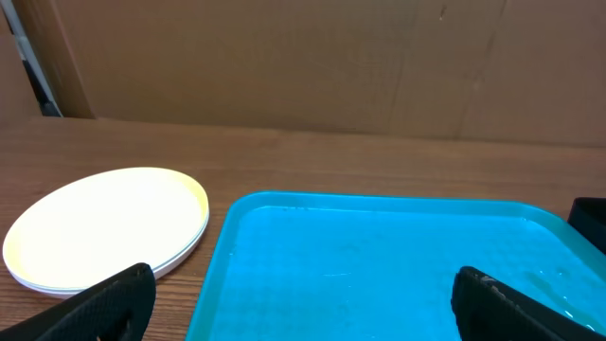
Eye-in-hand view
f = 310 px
Q1. Check whether the light blue plate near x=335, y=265 lies right of the TCP.
A1. Yes

Q2. how far forward along the gripper's axis is the light blue plate relative to the finger tips
Answer in centimeters. No need to be exact.
A2. Around 17 cm

